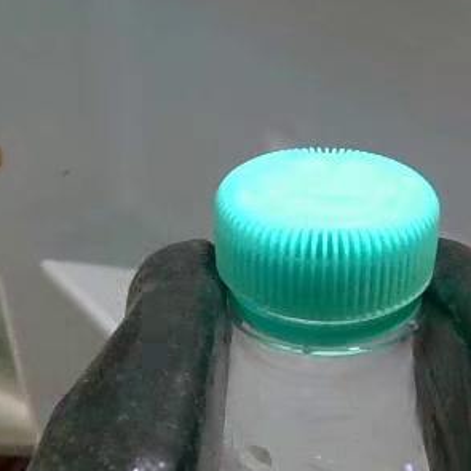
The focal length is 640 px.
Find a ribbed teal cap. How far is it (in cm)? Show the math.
Position in the image: (328, 232)
Edges: (216, 247), (435, 247)
Apparent span = 435 − 216 = 219 px
True span ≈ 2.7 cm
Distance from the camera = focal length × true span ÷ apparent span = 640 × 2.7 ÷ 219 = 7.9 cm
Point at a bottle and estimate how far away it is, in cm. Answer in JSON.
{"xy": [324, 368], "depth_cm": 8.3}
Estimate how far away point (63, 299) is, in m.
0.35
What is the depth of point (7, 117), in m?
0.30
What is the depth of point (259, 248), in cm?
7.5
